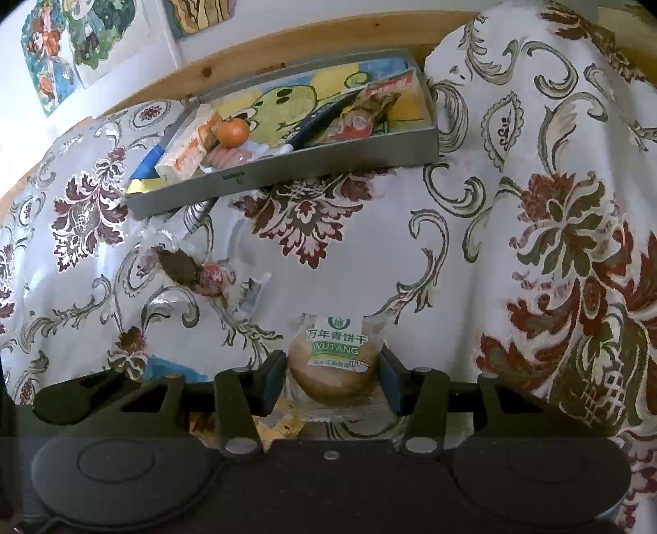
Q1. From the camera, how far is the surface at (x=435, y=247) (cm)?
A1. 21.8cm.

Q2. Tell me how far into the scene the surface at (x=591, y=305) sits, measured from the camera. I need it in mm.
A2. It's roughly 109mm from the lens.

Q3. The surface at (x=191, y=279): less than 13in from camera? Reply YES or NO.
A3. YES

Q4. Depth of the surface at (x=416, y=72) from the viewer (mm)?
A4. 274mm from the camera.

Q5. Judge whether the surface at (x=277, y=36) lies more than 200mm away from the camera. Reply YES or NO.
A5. YES

